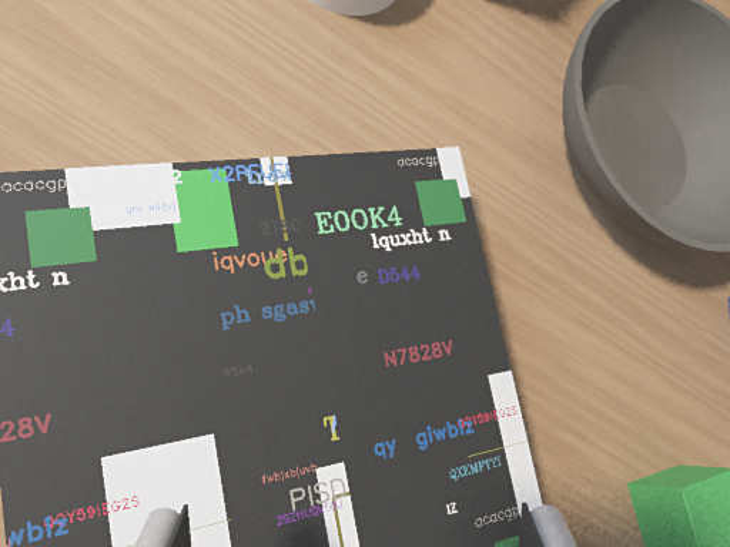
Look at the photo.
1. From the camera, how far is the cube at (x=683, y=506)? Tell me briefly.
Looks like 8.9 inches.
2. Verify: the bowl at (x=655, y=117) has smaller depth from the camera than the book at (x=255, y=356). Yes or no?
No
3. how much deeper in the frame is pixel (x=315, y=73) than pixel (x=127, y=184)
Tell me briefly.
Approximately 2.5 inches.
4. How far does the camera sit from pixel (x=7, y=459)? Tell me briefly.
Roughly 6.1 inches.
